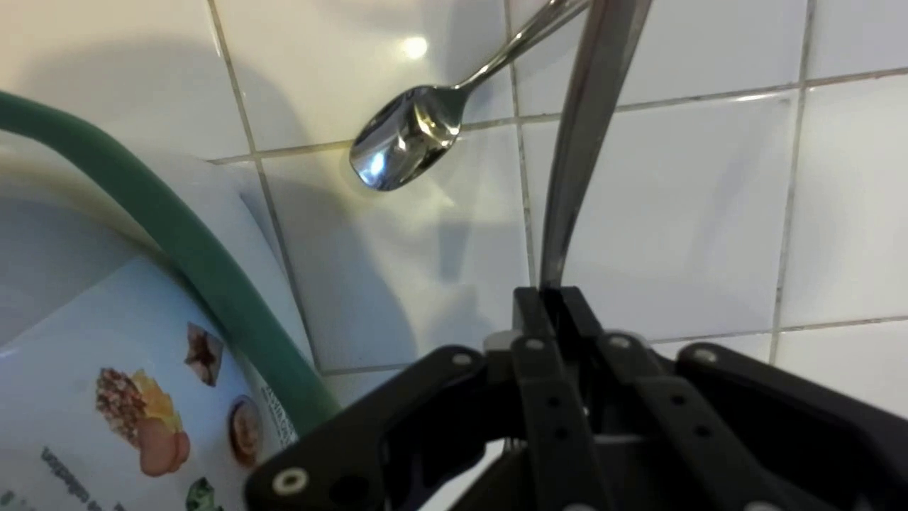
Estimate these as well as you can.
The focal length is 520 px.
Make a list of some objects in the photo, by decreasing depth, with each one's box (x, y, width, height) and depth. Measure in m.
- silver metal spoon: [350, 0, 239, 191]; 0.203 m
- white plastic container: [0, 93, 336, 418]; 0.135 m

